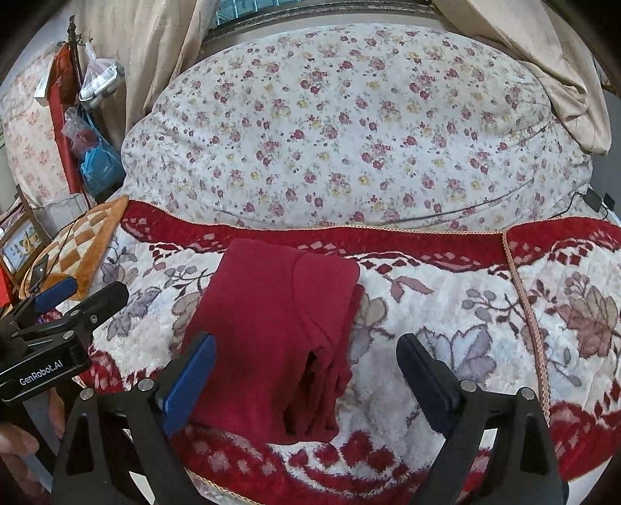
dist the dark red garment at (x=272, y=334) to the plush red-and-white floral blanket at (x=466, y=311)? (Unit: centimetres)
Approximately 26.9 centimetres.
Is the plush red-and-white floral blanket at (x=466, y=311) at a shallower depth than the dark red garment at (x=272, y=334)? Return a boolean.
False
Report the depth value at pixel (x=462, y=398). (Unit: centimetres)
Approximately 6.0 centimetres.
In terms of distance to the camera, which is greater: pixel (x=474, y=348) or pixel (x=368, y=234)?
Pixel (x=368, y=234).
is pixel (x=471, y=285) behind pixel (x=335, y=121) depth-wise
Return a boolean.
False
Between pixel (x=380, y=207) and pixel (x=243, y=287), what's the distance? (Unit: centimetres)
Approximately 34.1 centimetres.
